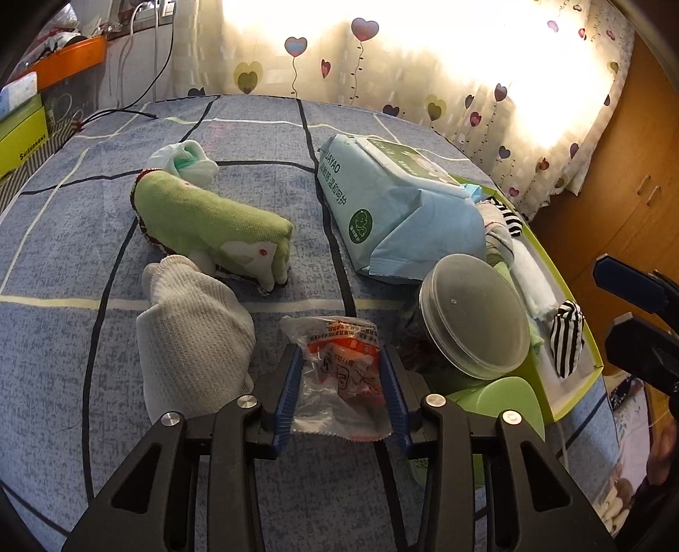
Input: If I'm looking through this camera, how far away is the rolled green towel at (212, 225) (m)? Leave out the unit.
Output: 0.12
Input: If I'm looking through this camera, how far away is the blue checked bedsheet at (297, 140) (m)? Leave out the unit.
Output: 0.30
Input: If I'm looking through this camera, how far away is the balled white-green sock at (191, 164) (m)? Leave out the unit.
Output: 0.16
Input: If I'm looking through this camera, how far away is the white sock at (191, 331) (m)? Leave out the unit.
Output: 0.08
